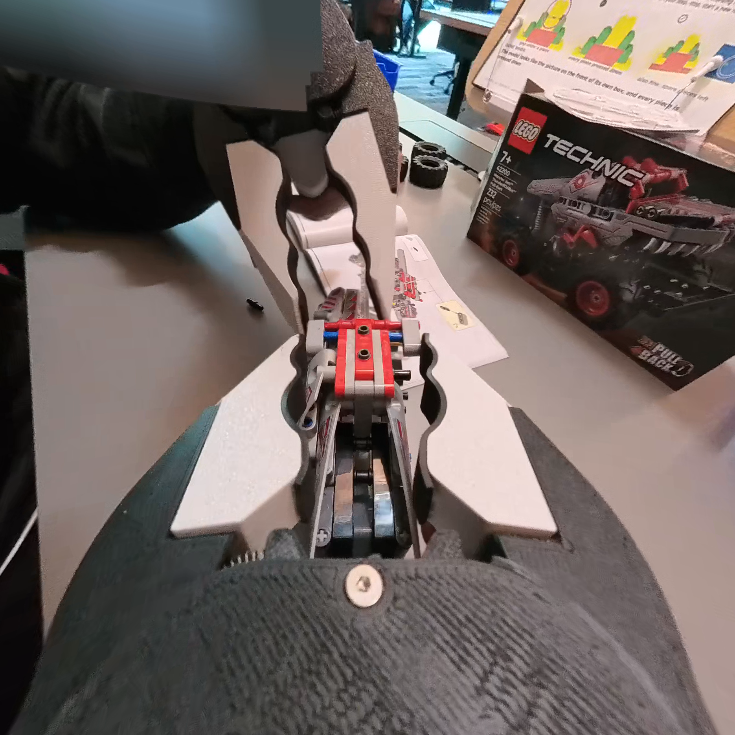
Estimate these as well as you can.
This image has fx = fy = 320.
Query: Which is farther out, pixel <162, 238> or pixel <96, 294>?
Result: pixel <162, 238>
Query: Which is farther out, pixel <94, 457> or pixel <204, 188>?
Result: pixel <204, 188>
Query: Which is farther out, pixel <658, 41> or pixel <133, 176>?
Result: pixel <658, 41>
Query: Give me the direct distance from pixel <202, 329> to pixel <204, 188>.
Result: about 0.123 m
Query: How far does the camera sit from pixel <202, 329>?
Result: about 0.257 m
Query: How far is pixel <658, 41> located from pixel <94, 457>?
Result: about 0.597 m
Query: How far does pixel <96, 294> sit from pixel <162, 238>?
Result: about 0.092 m
